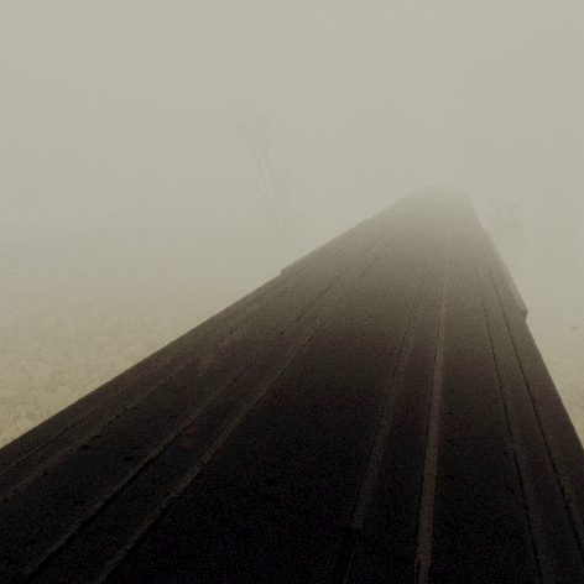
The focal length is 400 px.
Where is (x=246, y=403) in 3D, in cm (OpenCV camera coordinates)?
(-30, 74, 255)

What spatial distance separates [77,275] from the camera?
21447mm

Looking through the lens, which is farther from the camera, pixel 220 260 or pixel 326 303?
pixel 220 260

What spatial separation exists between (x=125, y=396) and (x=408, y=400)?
6.80 ft

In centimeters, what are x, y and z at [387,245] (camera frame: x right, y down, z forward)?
(190, -91, 804)

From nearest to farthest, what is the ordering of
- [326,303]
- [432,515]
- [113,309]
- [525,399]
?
[432,515] < [525,399] < [326,303] < [113,309]

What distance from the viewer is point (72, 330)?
14.8 meters

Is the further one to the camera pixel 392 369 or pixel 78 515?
pixel 392 369

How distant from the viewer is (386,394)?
112 inches

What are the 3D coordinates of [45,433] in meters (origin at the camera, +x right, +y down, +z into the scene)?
(-1.61, 0.92, 2.46)

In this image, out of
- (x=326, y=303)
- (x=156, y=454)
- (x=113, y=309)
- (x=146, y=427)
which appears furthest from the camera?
(x=113, y=309)

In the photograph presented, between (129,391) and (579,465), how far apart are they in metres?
3.16

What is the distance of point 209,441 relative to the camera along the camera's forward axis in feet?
7.34

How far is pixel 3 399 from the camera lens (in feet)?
37.0

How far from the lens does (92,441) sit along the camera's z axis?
7.61 ft

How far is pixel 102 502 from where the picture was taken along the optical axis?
178cm

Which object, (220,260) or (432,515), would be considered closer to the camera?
(432,515)

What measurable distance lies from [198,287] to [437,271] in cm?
1652

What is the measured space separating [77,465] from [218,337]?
1846mm
